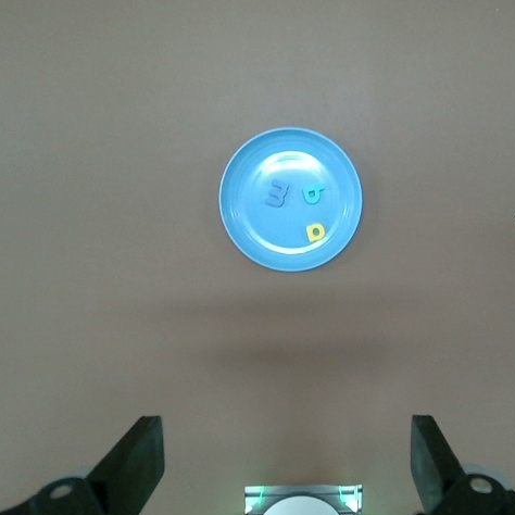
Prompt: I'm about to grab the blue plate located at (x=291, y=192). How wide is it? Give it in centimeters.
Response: 19.6

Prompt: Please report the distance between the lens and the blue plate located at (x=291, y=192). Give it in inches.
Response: 23.6

